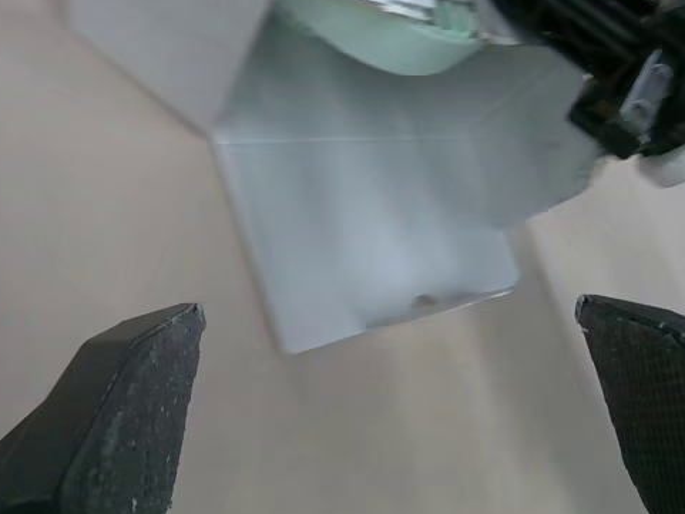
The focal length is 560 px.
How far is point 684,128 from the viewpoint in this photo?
17.6 centimetres

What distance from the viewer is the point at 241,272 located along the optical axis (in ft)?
0.666

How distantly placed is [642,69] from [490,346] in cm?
14.3

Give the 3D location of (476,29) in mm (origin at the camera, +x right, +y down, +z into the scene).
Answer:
(44, -75, 188)

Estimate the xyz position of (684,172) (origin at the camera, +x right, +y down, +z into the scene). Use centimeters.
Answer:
(11.7, -2.9, 18.8)

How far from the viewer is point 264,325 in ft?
0.661

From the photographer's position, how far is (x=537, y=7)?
0.187 metres

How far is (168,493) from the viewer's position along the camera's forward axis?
83 mm

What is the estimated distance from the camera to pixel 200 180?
206 mm

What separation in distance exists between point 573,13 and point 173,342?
16.6 cm

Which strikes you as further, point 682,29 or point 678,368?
point 682,29

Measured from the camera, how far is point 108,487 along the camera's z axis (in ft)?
0.207

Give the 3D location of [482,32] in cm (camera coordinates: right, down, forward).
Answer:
(4.6, -7.5, 18.9)

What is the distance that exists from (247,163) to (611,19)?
5.25 inches

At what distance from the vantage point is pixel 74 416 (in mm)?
62

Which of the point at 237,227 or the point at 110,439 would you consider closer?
the point at 110,439

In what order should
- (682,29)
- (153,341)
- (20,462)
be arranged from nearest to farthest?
(20,462) → (153,341) → (682,29)

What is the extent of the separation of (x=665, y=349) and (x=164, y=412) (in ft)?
0.233

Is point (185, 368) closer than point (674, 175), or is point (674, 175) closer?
point (185, 368)

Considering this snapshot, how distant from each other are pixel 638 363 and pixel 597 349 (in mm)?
15

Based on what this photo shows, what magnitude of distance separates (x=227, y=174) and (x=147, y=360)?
144mm

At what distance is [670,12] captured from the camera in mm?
167

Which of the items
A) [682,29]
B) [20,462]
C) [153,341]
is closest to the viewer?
[20,462]
